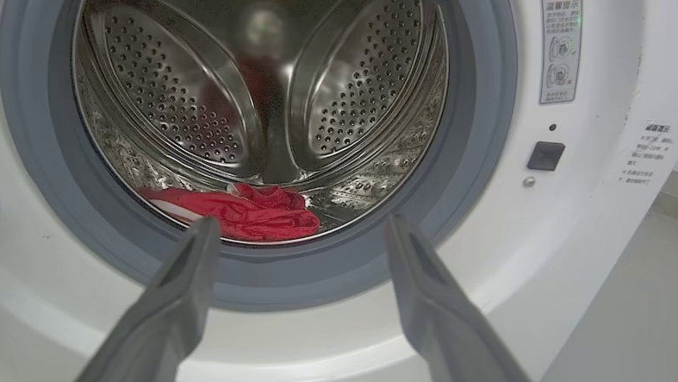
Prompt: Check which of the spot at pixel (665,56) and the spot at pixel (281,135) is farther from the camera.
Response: spot at pixel (281,135)

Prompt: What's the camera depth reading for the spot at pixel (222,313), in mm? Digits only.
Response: 372

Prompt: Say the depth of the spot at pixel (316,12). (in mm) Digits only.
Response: 627

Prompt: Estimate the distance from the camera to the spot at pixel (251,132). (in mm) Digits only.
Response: 698

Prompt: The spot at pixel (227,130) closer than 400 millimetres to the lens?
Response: No.

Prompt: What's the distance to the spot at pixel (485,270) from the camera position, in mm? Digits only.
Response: 384

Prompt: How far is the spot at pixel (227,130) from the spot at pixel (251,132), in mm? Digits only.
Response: 40

